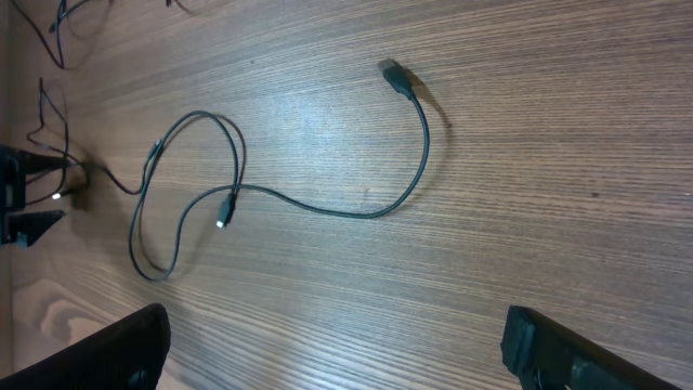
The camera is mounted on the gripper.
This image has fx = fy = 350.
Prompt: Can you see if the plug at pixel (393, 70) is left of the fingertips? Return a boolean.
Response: False

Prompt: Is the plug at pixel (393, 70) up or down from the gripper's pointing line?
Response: Up

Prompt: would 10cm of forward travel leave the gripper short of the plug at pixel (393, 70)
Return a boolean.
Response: True

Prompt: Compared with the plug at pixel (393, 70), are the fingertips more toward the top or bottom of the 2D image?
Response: Bottom

